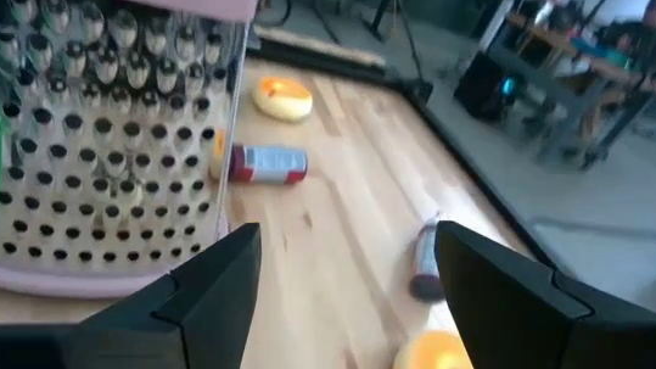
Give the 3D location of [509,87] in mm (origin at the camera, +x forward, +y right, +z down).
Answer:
(3431, 1570, -845)

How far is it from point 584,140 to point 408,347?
3721 millimetres

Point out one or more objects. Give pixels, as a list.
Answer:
- brownish ring (438, 368)

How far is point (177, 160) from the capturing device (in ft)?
0.686

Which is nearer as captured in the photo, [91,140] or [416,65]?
[91,140]

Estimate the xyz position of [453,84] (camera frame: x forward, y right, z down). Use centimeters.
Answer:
(418.1, 132.1, -105.5)

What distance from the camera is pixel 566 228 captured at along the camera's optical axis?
252.7 cm

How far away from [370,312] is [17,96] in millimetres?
270

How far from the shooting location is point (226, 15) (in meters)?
0.175

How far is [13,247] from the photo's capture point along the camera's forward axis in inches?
8.49

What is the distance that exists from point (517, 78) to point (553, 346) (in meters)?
3.801

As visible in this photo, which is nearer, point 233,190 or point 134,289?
point 134,289

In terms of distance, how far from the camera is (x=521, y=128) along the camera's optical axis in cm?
365.5

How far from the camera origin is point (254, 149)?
0.385 meters

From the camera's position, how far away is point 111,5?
0.157 metres

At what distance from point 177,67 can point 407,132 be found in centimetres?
49.4

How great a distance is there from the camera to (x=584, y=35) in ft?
10.698
